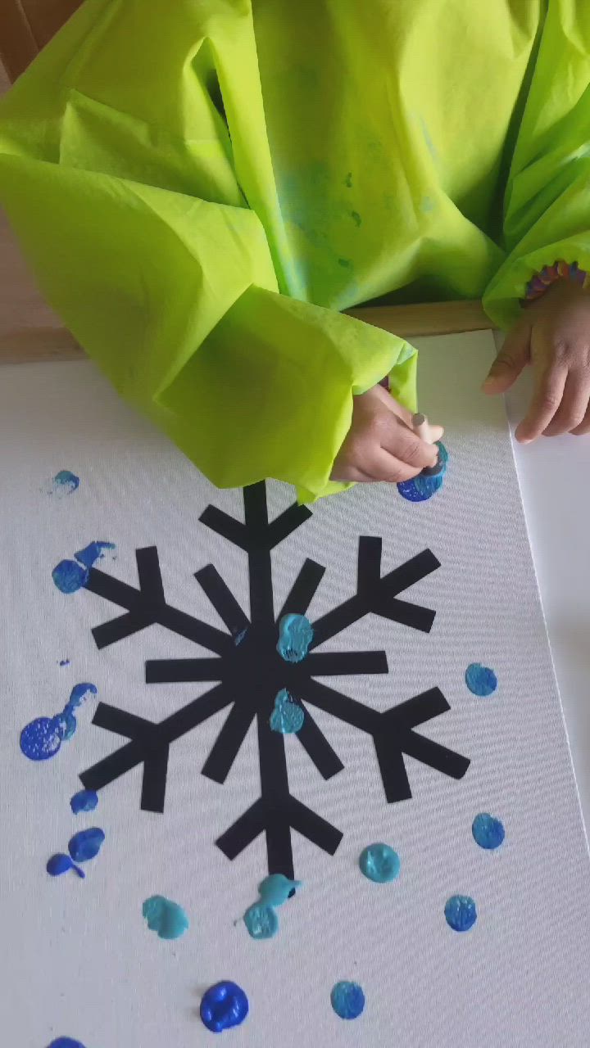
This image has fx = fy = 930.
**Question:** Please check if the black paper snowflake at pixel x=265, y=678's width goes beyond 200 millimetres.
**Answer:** Yes

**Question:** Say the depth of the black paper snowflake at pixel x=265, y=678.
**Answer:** About 21.0 inches.

